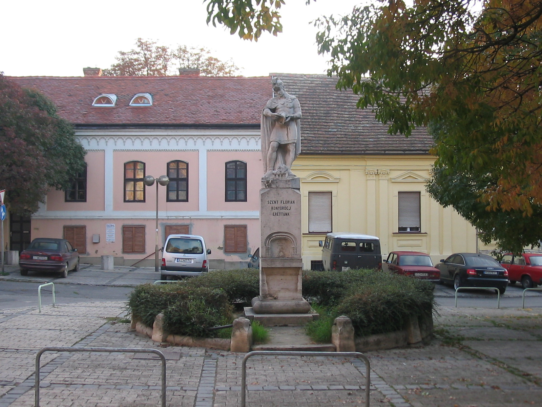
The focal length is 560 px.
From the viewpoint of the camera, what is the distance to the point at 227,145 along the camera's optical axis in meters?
28.4

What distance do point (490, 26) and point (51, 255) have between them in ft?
59.1

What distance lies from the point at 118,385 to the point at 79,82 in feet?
90.1

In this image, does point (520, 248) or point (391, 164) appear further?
point (391, 164)

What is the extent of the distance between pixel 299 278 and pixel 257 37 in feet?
15.9

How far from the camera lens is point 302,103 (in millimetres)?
29844

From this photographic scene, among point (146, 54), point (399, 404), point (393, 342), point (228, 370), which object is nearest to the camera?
point (399, 404)

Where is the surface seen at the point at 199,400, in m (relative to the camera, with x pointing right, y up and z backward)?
(-0.83, -2.28, -6.45)

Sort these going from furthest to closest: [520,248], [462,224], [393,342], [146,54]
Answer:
[146,54] → [462,224] → [520,248] → [393,342]

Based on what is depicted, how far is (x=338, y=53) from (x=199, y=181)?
791 inches

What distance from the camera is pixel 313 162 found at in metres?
27.6

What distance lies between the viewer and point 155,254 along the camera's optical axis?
26438mm

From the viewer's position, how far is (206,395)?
21.7ft

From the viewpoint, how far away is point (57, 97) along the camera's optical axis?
29812 mm

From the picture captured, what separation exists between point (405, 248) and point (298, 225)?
59.7 feet

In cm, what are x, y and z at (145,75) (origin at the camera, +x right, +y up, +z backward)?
(-839, 852, -3700)

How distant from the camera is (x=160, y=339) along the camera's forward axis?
9.31m

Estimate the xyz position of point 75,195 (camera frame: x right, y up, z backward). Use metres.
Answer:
(-9.90, 0.42, -28.16)

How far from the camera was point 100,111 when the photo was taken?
28.9 meters

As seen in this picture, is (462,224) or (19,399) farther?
(462,224)

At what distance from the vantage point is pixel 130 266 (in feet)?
89.8

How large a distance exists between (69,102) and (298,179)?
22090 millimetres
